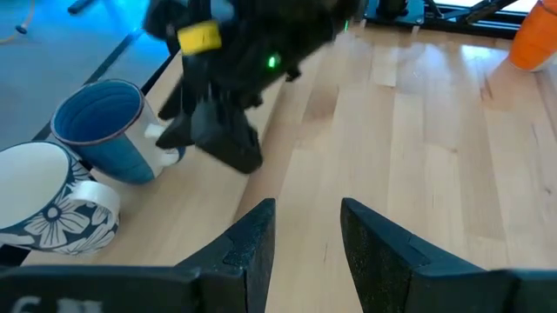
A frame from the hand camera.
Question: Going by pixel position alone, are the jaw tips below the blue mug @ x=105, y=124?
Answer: Yes.

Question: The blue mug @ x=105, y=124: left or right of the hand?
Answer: Confirmed: left.

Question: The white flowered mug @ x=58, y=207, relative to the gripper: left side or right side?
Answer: Left!

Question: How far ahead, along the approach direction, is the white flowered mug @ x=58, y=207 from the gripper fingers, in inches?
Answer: The white flowered mug @ x=58, y=207 is 3.9 inches ahead.

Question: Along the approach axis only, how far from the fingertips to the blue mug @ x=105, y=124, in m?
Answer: Approx. 0.211 metres.

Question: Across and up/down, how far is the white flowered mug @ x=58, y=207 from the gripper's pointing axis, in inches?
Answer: Move 7.4 inches to the left and 2.2 inches down.

